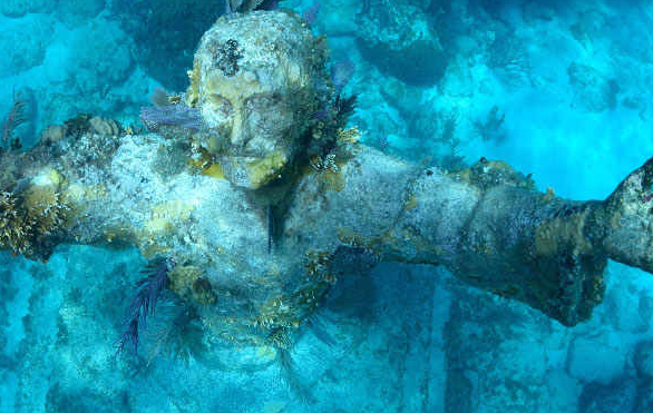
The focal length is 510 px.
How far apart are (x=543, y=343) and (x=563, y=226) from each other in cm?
710

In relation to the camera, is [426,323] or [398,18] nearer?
[426,323]

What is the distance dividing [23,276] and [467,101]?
9.62m

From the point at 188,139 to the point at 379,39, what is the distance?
7.66m

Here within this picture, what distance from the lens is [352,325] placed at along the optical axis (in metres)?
6.56

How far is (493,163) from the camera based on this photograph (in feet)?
13.5

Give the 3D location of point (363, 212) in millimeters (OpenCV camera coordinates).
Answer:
(268, 41, 3963)

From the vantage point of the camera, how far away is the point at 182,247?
3981 millimetres

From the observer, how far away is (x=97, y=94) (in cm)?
983

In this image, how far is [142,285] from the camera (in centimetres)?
414

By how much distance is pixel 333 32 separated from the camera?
35.2 ft

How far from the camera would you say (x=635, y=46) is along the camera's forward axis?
12906 millimetres

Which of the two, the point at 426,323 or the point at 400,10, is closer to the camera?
the point at 426,323

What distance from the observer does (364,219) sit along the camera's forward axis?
3.99m

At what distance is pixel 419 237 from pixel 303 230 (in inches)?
34.4

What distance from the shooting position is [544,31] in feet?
40.2

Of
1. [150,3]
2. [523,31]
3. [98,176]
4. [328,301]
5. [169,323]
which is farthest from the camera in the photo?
[523,31]

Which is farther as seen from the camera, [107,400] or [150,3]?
[150,3]

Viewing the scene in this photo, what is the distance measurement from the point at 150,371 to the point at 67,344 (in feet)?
4.24

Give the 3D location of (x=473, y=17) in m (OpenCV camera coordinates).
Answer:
(3.22, -4.26, 11.91)

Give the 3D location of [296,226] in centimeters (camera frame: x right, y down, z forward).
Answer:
(-24, 16, 398)

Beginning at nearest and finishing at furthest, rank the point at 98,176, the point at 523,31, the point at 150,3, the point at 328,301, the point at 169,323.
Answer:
the point at 98,176, the point at 169,323, the point at 328,301, the point at 150,3, the point at 523,31

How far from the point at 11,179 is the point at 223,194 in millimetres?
1546
